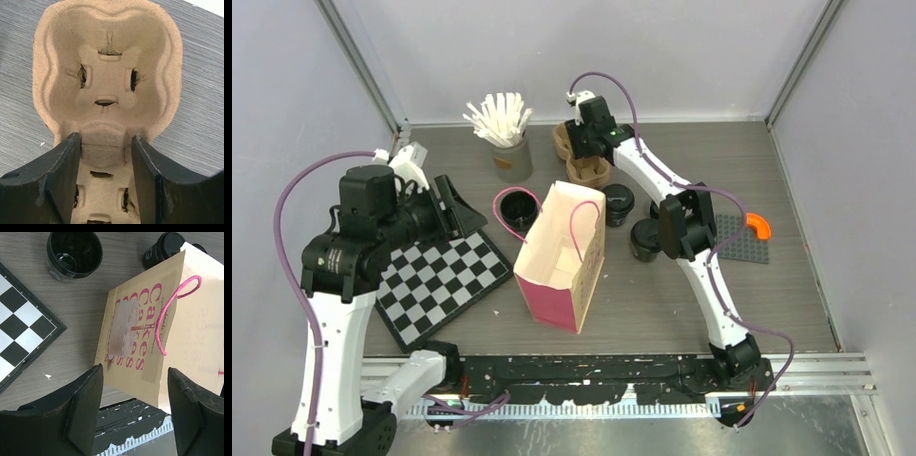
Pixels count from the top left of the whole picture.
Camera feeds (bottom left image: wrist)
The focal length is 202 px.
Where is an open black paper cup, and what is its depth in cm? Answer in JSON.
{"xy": [74, 253], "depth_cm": 40.8}
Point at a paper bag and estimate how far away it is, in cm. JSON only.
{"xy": [159, 321], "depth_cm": 25.2}
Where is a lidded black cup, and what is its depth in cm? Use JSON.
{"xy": [165, 246], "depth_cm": 45.2}
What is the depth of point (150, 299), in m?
0.313
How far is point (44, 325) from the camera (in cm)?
39.9
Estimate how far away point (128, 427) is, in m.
0.526
